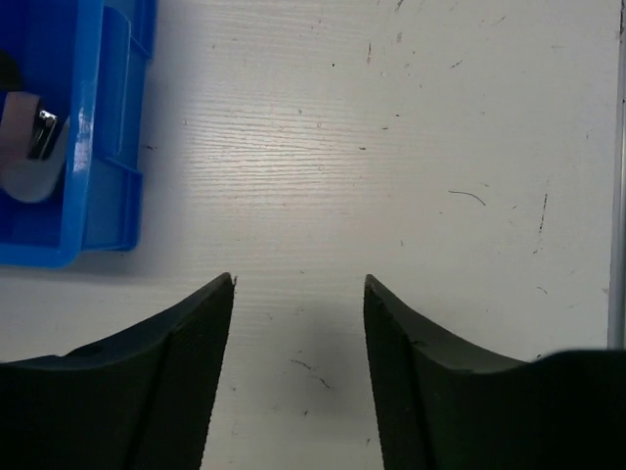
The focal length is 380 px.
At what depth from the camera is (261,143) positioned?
0.893ft

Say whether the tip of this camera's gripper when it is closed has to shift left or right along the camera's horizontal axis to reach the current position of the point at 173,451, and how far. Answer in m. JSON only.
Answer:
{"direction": "left", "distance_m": 0.026}

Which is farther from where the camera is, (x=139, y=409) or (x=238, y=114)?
(x=238, y=114)

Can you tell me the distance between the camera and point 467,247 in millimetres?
280

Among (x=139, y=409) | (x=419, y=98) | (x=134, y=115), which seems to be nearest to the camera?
(x=139, y=409)

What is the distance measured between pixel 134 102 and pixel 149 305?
13.9 centimetres

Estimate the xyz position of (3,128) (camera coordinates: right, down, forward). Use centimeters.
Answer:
(-18.6, -6.7, 22.8)

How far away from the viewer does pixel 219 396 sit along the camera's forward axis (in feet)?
0.903

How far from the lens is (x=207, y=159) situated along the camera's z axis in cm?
27.1

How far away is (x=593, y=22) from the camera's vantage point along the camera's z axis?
279 millimetres

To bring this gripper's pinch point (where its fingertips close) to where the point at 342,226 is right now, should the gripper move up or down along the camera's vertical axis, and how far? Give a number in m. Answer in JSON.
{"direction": "up", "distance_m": 0.027}

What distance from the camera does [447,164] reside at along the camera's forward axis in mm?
278

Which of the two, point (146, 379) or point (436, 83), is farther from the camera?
point (436, 83)

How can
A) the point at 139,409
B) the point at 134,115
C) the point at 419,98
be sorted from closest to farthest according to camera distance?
the point at 139,409 → the point at 134,115 → the point at 419,98

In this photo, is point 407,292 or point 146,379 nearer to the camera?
point 146,379

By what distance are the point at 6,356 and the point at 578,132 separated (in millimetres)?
445

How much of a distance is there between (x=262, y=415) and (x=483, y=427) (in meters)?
0.254

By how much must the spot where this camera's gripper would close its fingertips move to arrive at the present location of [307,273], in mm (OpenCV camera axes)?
(2, 7, 126)

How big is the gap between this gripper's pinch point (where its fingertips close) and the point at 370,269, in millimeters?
137

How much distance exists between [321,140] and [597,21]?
0.222 metres

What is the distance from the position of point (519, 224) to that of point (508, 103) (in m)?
0.089

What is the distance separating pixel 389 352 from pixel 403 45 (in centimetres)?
25.0

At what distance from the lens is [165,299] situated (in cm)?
27.3

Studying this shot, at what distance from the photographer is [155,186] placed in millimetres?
270

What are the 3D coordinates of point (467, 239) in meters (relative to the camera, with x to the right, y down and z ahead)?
(0.113, -0.001, 0.280)

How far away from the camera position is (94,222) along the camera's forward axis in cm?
21.2

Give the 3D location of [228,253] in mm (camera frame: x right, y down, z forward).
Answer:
(-61, 9, 273)
